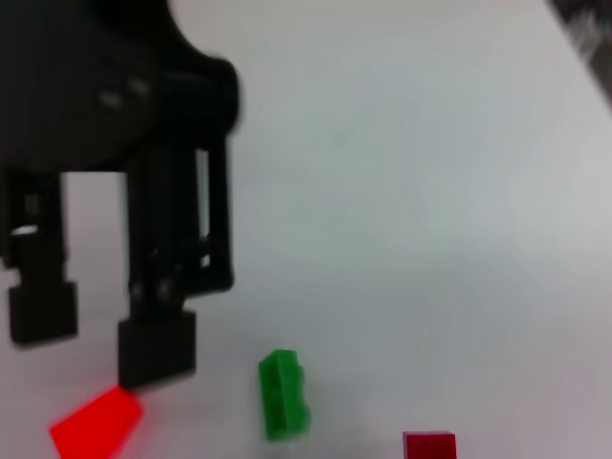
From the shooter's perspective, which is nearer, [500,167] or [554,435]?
[554,435]

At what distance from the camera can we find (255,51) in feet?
1.049

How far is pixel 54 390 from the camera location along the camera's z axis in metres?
0.240

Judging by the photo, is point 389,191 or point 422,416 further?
point 389,191

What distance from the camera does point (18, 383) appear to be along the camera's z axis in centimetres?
24.3

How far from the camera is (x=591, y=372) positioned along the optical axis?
0.232 m

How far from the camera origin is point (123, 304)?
10.09 inches

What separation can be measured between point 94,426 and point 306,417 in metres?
0.079

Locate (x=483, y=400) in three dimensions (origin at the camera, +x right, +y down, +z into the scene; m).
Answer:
(0.072, 0.066, 0.229)

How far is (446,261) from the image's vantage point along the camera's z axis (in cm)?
25.7

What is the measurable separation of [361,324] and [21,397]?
0.467 ft

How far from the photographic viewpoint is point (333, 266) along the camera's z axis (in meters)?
0.259

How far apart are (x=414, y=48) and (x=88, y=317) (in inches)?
8.37

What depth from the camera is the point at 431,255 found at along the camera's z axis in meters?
0.258

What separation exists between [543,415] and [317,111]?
0.567ft

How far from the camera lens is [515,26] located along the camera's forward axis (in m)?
0.316

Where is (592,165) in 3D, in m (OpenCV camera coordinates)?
(0.136, -0.031, 0.275)

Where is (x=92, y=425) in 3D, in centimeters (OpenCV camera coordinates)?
(-7.8, 7.2, 22.0)

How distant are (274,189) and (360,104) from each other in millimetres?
66

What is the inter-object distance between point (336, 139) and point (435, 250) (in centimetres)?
7.5

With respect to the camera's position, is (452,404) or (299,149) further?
(299,149)
